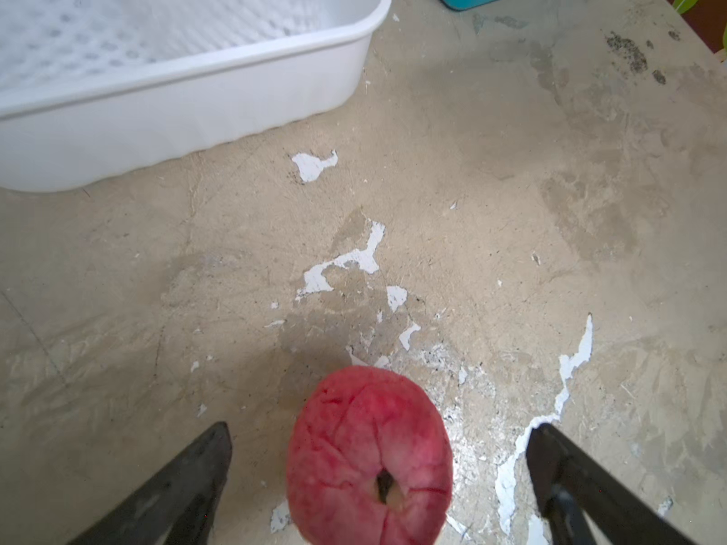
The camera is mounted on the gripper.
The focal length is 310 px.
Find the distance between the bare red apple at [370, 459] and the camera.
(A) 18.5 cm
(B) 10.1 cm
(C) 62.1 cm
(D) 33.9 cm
(B)
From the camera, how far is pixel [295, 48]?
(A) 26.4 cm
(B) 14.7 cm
(B)
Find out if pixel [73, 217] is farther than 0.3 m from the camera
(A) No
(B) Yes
(A)
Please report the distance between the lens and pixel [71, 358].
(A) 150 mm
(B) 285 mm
(A)
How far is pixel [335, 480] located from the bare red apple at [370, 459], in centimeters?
1.2 cm
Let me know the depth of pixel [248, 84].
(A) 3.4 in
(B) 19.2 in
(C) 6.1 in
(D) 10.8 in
(C)
